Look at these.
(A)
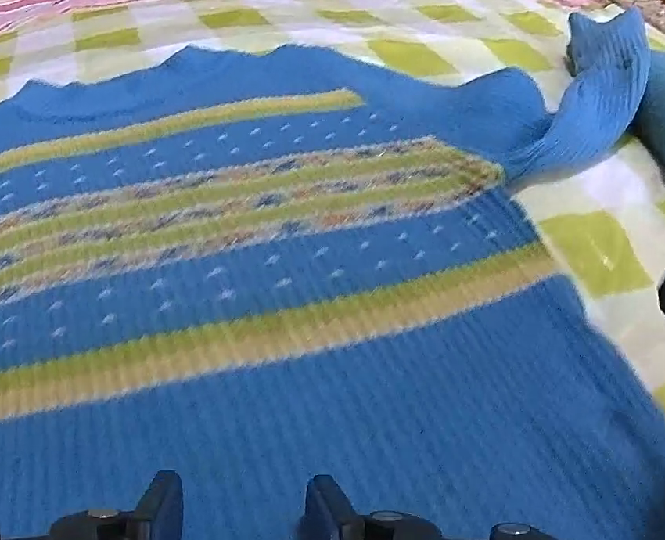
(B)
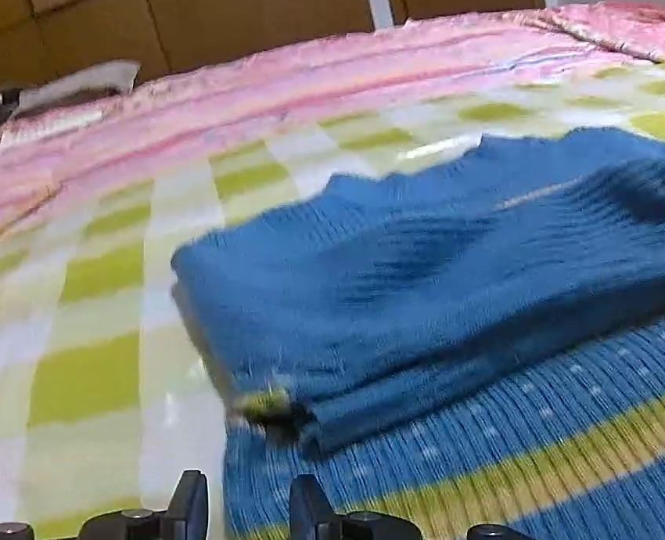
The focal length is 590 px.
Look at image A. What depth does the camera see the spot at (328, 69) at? 38.8 cm
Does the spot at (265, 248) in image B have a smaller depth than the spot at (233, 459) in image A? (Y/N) N
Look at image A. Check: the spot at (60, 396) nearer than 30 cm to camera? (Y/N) Y
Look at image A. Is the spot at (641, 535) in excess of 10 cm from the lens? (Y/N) Y
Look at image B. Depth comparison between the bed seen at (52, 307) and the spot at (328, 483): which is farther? the bed seen at (52, 307)
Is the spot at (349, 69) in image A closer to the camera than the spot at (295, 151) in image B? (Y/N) Y
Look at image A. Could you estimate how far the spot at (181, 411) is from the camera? 19.2 cm
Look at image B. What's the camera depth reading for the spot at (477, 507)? 16.6 cm
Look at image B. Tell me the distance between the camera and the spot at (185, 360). 25.9 cm
